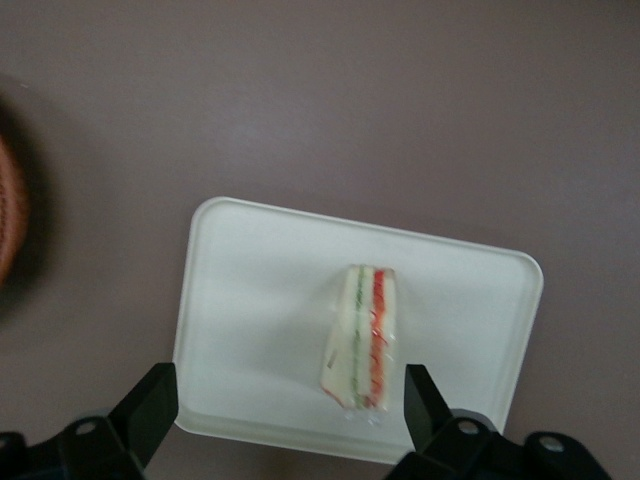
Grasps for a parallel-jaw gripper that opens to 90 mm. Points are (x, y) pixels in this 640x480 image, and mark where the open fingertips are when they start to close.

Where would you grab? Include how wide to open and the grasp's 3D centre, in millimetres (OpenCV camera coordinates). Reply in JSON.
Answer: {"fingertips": [[319, 355], [409, 377]], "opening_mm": 86, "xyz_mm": [39, 112, 358]}

